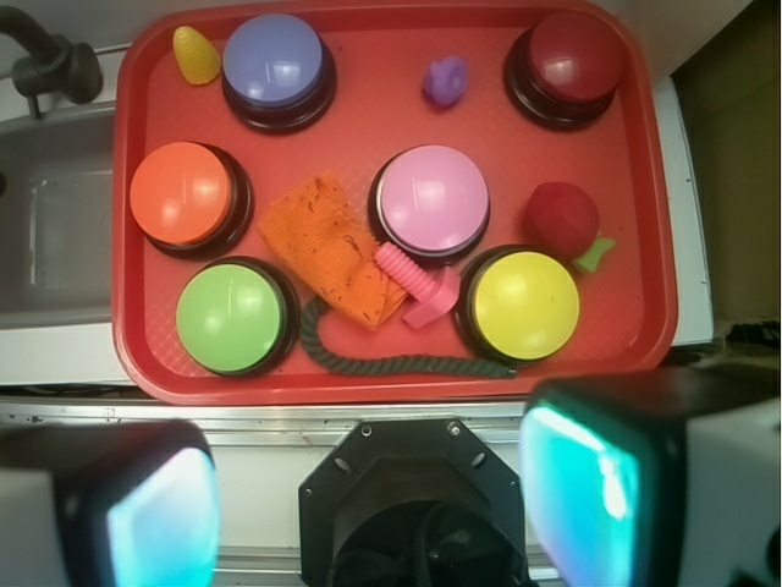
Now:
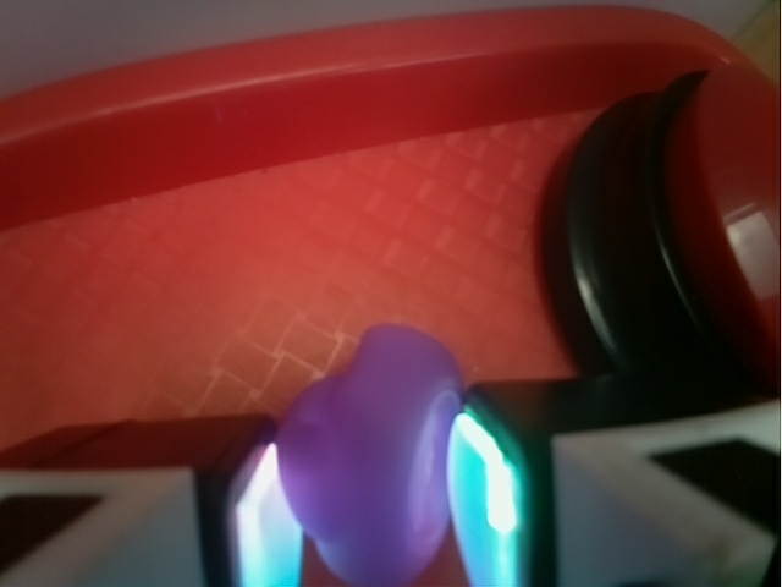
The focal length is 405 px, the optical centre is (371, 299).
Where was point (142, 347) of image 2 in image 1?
[402, 62]
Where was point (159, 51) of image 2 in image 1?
out of view
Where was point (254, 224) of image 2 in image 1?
[433, 41]
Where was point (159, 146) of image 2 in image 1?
[416, 16]
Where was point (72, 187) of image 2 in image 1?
[392, 22]
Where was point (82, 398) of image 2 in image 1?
[387, 70]
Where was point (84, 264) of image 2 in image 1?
[391, 42]
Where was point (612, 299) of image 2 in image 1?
[514, 68]
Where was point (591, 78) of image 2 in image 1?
[537, 18]
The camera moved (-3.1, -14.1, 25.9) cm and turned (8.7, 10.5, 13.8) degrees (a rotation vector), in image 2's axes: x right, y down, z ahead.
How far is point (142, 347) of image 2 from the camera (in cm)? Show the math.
In image 1: (402, 62)
Lens distortion: small
With the camera's turn undone = (402, 62) rotated by (-8.7, -10.5, -13.8) degrees = (281, 143)
Shift in y = 143 - 347 = -204 px
Pixels from centre = 143 - 299 = -156 px
Depth = (focal length × move down - pixels from centre × move ahead) / shift = (405 × (-14.1) - (-156) × 25.9) / (-204) = (-5710.5 - (-4040.4)) / (-204) = -1670.1 / (-204) = 8.2 cm
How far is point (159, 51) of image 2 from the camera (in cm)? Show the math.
In image 1: out of view, so can't triangulate
Depth by eye ≈ 7.0 cm
